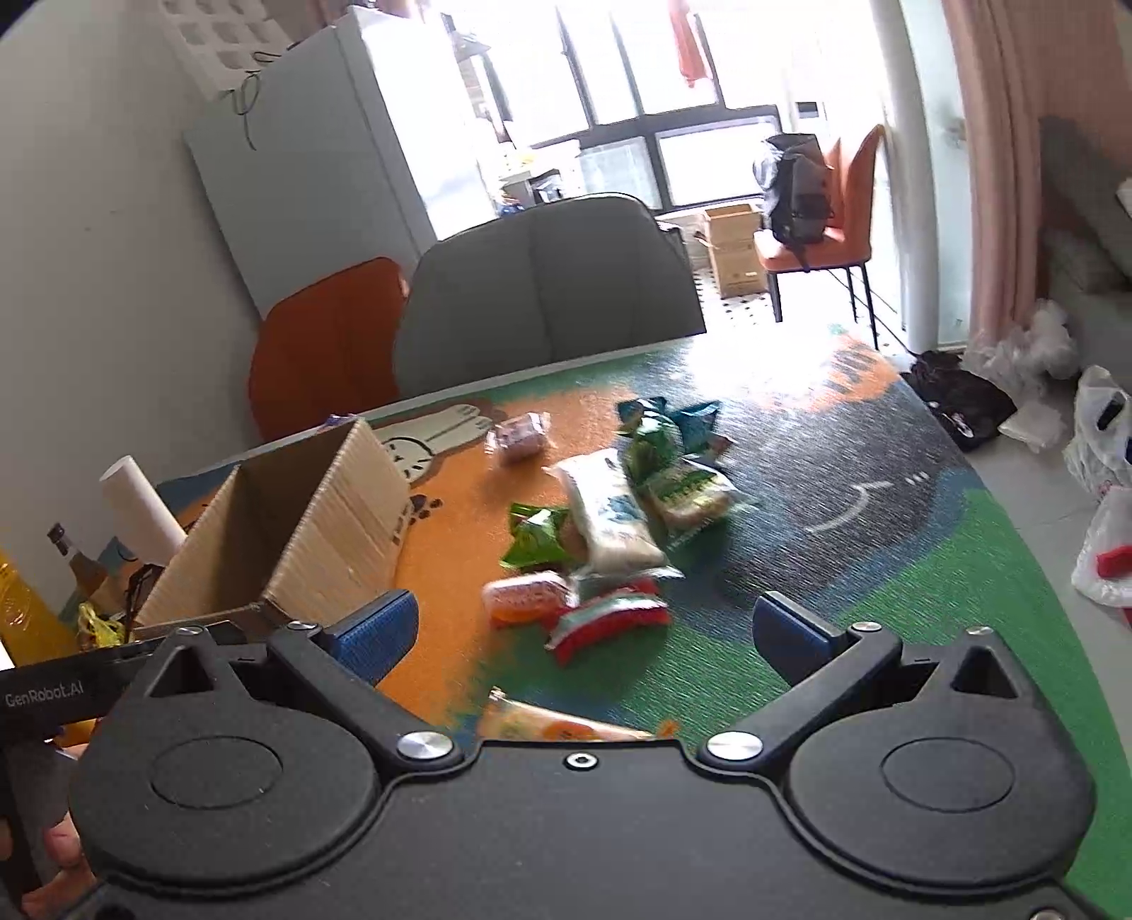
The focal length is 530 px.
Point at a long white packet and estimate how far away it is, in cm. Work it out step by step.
Pixel: (609, 517)
Edges: (576, 526), (638, 504)
Apparent span = √((638 - 576)² + (526 - 504)²) = 66 px
Physical span ≈ 4.3 cm
Distance from the camera = focal length · physical span / apparent span = 530 · 4.3 / 66 = 34.5 cm
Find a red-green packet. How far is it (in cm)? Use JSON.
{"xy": [613, 620], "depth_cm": 28.1}
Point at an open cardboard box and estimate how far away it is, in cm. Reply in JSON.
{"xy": [333, 524], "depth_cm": 30.7}
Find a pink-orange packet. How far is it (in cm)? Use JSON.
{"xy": [528, 595], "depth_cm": 30.5}
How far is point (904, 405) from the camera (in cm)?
37.0
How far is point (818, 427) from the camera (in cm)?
38.2
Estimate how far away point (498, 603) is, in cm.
30.8
